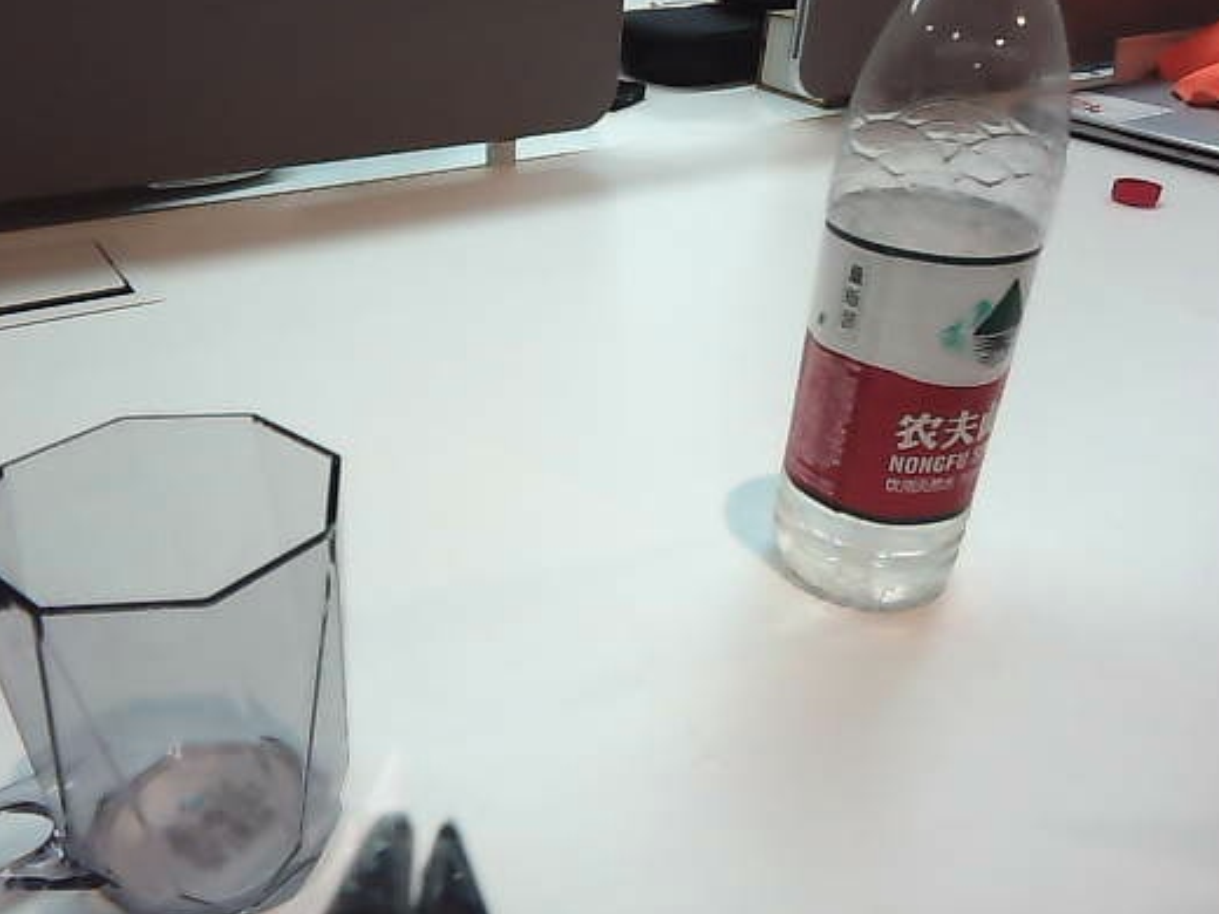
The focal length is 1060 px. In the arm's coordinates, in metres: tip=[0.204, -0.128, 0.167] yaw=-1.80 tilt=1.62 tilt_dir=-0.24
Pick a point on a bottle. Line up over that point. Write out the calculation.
Bottle: pixel (927, 273)
Spot straight below the gripper: below the image
Error right in the image ≈ 0.126 m
Error up in the image ≈ 0.232 m
Image right, in the arm's axes = (cos(yaw), sin(yaw)) = (cos(-1.80), sin(-1.80)) = (-0.227, -0.974)
Image up, in the arm's axes = (-sin(yaw), cos(yaw)) = (0.974, -0.227)
Move = error right × image right + error up × image up = 0.126 × (-0.227, -0.974) + 0.232 × (0.974, -0.227) = (0.197, -0.175) m
Target = tip + move = (0.204, -0.128) + (0.197, -0.175) = (0.401, -0.303) m
Length of the move = √(0.197² + (-0.175)²) = 0.264 m
Lined up before the move (within 0.02 m)? 0.264 ≥ 0.02, so no
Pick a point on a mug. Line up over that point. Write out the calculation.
Mug: pixel (139, 657)
Spot straight below the gripper: below the image
Error right in the image ≈ -0.068 m
Error up in the image ≈ 0.101 m
Image right, in the arm's axes = (cos(yaw), sin(yaw)) = (cos(-1.80), sin(-1.80)) = (-0.227, -0.974)
Image up, in the arm's axes = (-sin(yaw), cos(yaw)) = (0.974, -0.227)
Move = error right × image right + error up × image up = -0.068 × (-0.227, -0.974) + 0.101 × (0.974, -0.227) = (0.114, 0.043) m
Target = tip + move = (0.204, -0.128) + (0.114, 0.043) = (0.318, -0.085) m
Length of the move = √(0.114² + 0.043²) = 0.122 m
Lined up before the move (within 0.02 m)? 0.122 ≥ 0.02, so no
